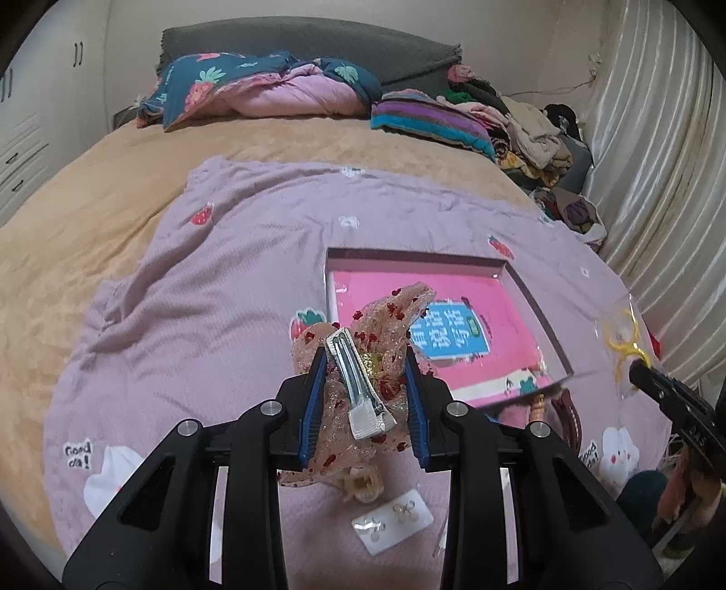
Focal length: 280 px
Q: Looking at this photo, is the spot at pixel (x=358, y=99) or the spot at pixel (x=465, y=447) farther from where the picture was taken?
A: spot at pixel (x=358, y=99)
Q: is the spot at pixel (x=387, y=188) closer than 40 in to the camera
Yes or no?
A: yes
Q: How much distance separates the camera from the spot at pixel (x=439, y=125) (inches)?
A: 40.6
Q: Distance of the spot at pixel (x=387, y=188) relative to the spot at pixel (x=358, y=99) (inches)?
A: 31.0
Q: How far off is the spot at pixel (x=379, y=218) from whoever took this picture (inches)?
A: 19.5
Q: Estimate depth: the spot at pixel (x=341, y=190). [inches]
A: 21.2
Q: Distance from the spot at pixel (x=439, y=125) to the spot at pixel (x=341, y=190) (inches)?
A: 31.7
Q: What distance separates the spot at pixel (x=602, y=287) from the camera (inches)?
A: 20.0
